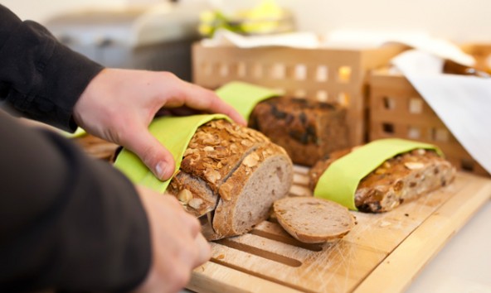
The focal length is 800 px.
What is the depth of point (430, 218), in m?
0.995
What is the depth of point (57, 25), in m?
1.550
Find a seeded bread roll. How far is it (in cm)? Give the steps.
Pixel: (396, 179)
Edge pixels: (311, 189), (455, 170)
Span in pixels = √((455 − 311)² + (189 − 170)²) = 145 px
Real span ≈ 18.9 cm
Depth = focal length × real span ÷ span in pixels = 800 × 18.9 ÷ 145 = 104.3 cm
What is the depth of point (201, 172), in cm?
95.0
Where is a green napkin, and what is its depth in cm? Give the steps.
Pixel: (360, 166)
Edge pixels: (313, 194), (426, 143)
Span in pixels = √((426 − 313)² + (194 − 143)²) = 124 px
Real span ≈ 16.2 cm
Depth = focal length × real span ÷ span in pixels = 800 × 16.2 ÷ 124 = 104.5 cm
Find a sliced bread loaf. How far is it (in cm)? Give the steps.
Pixel: (231, 176)
Edge pixels: (170, 184), (291, 170)
Span in pixels = √((291 − 170)² + (184 − 170)²) = 122 px
Real span ≈ 14.7 cm
Depth = focal length × real span ÷ span in pixels = 800 × 14.7 ÷ 122 = 96.4 cm
